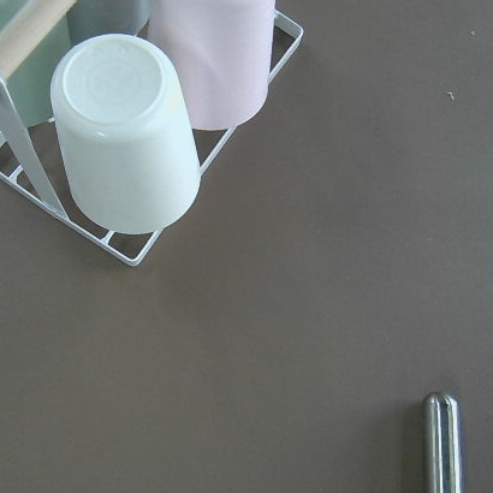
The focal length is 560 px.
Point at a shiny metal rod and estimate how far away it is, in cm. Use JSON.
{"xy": [441, 408], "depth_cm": 38.0}
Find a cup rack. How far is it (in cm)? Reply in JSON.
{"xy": [15, 135], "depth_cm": 27.8}
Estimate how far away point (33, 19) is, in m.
0.237
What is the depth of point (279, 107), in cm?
43.2
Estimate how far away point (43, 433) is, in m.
0.368
